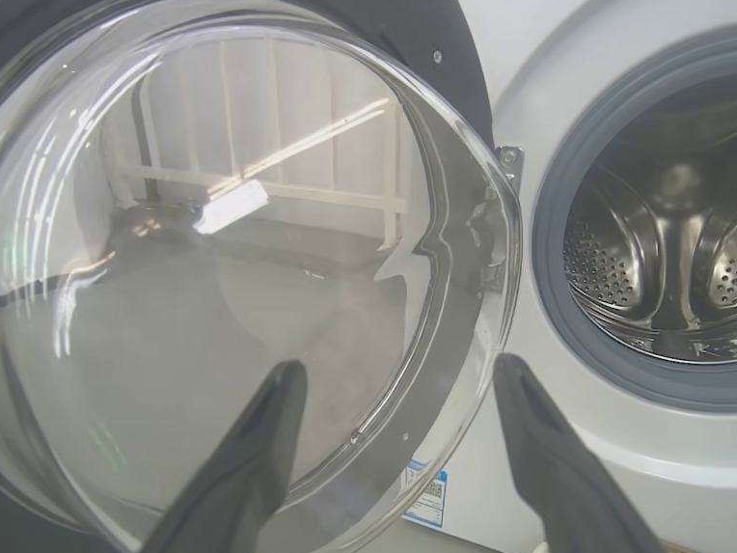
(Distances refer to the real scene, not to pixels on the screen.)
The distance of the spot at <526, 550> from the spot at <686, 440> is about 251 millimeters.
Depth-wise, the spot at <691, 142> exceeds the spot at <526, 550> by 87 millimeters.
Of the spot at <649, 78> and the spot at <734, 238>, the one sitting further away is the spot at <734, 238>.
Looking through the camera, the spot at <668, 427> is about 450 millimeters away.
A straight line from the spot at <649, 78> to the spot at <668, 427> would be 336 millimeters long.
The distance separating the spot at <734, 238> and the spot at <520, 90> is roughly 489 millimeters.
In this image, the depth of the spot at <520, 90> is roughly 417 millimeters.
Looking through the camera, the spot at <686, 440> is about 445 millimeters away.
